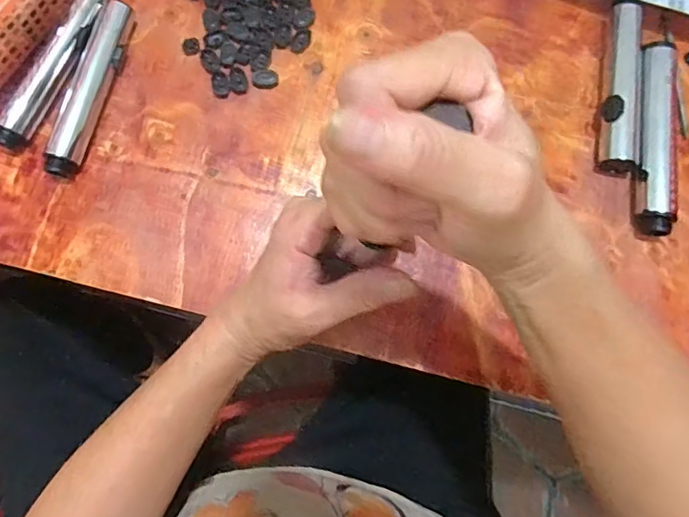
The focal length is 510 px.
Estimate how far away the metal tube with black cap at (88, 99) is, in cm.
41.6
